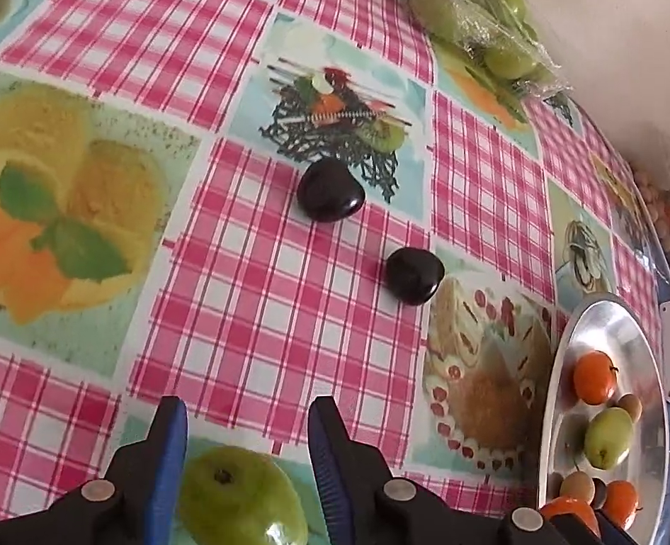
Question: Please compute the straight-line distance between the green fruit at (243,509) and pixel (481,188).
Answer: Just about 24.6 cm.

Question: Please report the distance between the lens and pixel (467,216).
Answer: It's about 26.4 cm away.

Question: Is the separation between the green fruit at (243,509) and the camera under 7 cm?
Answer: no

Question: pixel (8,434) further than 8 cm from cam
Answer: yes

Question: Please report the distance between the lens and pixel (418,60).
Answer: That's 30.1 cm.

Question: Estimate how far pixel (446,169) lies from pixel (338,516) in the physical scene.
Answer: The distance is about 23.1 cm.

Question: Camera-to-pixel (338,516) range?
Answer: Around 8.0 cm.

